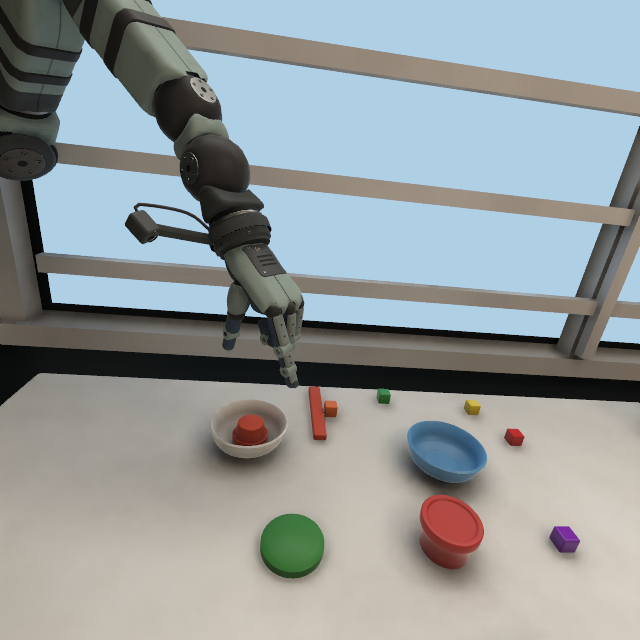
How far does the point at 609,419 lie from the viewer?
63.2 cm

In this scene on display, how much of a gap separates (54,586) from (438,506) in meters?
0.340

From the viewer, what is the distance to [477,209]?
792 mm

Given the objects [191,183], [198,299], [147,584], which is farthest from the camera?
[198,299]

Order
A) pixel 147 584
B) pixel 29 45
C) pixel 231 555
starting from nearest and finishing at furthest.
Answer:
pixel 147 584, pixel 231 555, pixel 29 45

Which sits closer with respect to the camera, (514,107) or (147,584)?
(147,584)

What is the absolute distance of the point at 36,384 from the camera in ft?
1.802

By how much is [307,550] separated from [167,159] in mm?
682

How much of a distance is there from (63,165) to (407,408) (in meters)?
0.808

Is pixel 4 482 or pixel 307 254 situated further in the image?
pixel 307 254

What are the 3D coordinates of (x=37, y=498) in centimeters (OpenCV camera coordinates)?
(-28.1, 17.7, 37.7)

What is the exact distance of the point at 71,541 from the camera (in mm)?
341

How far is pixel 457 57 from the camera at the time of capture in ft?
2.454

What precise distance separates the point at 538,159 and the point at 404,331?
1.608ft

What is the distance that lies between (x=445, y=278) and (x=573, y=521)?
1.952 ft

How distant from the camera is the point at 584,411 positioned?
2.122ft

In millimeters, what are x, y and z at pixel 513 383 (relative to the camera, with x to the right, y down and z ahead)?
(557, 183, 1094)

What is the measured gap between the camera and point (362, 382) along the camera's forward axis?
1.050m

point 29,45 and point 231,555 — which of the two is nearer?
point 231,555

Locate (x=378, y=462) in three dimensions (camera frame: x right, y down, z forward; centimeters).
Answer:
(7.3, 17.9, 47.7)

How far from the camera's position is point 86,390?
0.549 m

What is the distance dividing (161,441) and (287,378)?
0.709ft

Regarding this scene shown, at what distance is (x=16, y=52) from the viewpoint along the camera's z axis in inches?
17.82
